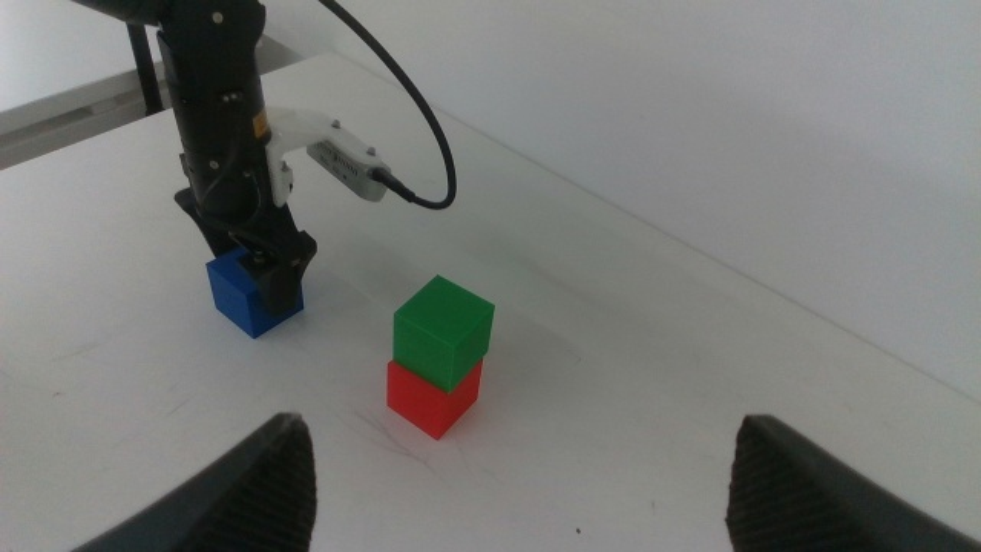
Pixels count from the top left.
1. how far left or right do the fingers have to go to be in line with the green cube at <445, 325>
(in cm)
3.5 cm left
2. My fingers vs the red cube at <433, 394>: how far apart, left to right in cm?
4.5 cm left
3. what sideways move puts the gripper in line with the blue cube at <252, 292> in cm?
18.6 cm left
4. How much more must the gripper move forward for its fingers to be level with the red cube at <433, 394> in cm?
approx. 31.8 cm
